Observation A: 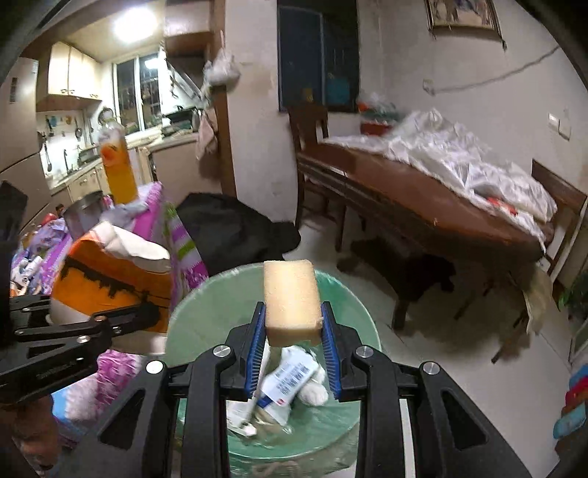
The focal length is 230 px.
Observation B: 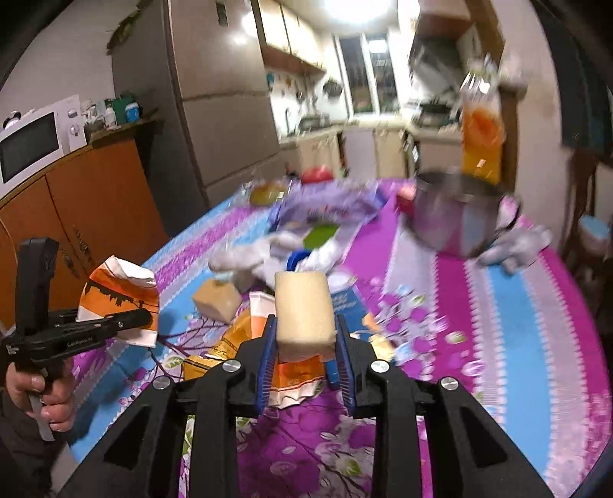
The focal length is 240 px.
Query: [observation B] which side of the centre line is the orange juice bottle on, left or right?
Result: Right
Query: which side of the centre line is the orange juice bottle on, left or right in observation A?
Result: Left
